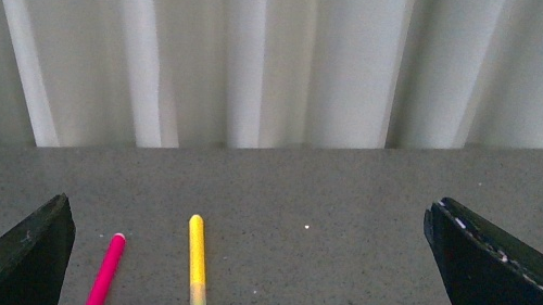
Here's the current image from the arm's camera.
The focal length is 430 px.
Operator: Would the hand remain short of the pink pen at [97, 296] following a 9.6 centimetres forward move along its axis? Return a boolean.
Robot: true
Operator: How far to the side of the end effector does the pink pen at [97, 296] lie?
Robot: left 11.3 centimetres
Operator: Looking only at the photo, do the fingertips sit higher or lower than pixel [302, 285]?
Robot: higher
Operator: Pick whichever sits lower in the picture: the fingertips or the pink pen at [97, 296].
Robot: the pink pen at [97, 296]
